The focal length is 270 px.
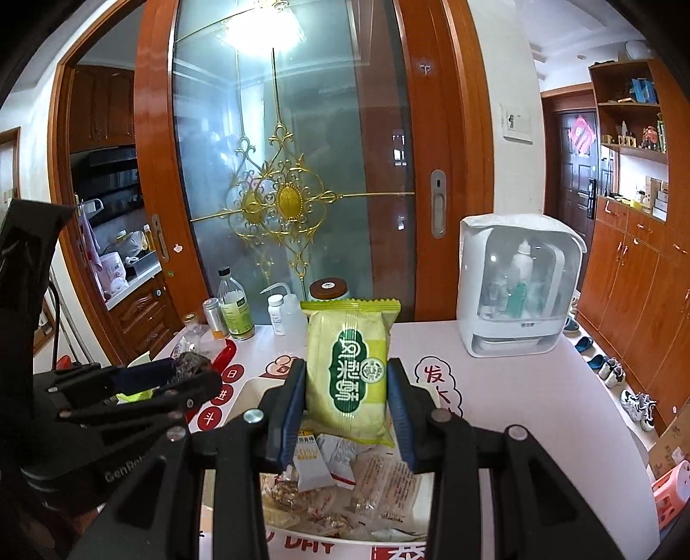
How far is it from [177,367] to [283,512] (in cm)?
22.4

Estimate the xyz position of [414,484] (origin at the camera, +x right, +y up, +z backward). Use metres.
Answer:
(0.090, -0.249, -0.275)

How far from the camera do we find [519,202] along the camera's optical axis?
1.651ft

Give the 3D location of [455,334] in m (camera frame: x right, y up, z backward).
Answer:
(0.268, -0.093, -0.604)

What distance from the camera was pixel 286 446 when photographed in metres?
0.07

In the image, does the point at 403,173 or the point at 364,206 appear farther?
the point at 364,206

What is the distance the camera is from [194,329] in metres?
0.68

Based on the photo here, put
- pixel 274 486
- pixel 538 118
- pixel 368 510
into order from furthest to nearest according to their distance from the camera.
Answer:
pixel 538 118 → pixel 274 486 → pixel 368 510

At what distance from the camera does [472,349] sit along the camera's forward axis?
509mm

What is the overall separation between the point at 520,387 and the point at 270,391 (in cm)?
52.1

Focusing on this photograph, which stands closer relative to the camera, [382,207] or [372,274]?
[382,207]

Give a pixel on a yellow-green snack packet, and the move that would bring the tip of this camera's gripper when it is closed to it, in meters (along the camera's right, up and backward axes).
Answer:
(349, 370), offset (0.001, 0.005, 0.019)

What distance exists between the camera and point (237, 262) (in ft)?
2.27

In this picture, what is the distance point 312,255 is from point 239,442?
61.2cm

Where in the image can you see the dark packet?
(194, 364)

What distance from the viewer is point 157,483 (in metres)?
0.05

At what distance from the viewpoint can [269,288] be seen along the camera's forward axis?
0.71 meters

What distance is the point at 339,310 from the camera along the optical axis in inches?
4.88

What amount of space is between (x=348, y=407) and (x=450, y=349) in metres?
0.52
